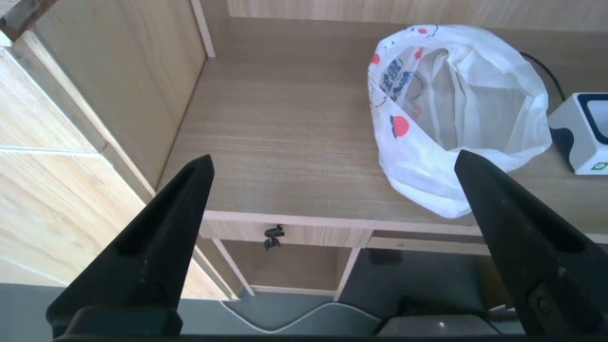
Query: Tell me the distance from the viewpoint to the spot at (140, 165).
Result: 38.7 cm
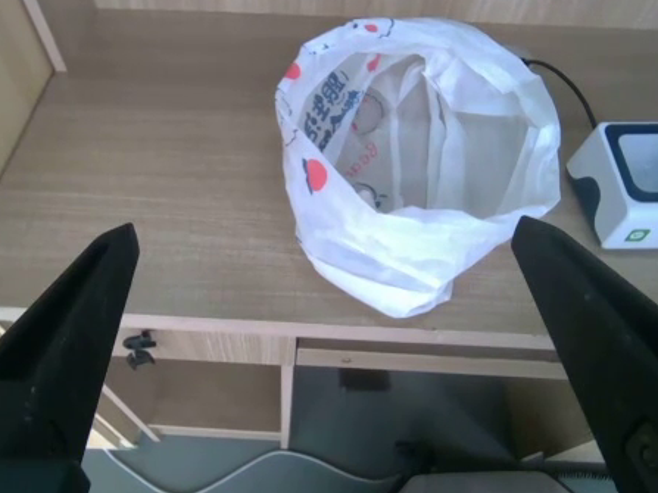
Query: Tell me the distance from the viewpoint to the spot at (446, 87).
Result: 56.2 cm
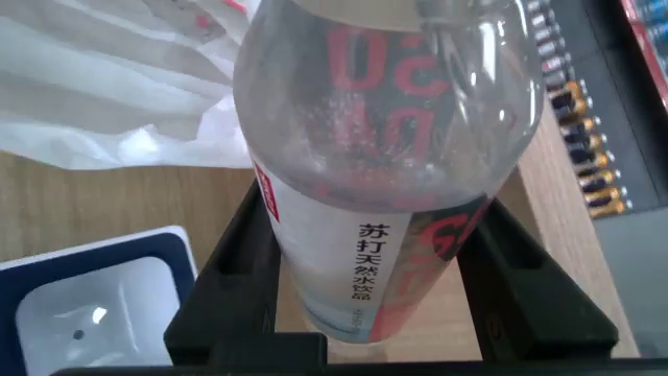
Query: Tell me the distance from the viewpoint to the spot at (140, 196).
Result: 26.1 cm
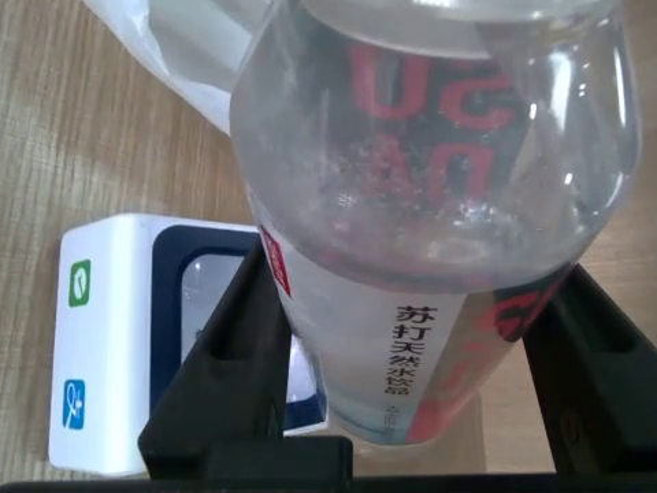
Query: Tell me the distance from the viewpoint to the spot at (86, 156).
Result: 21.6 cm
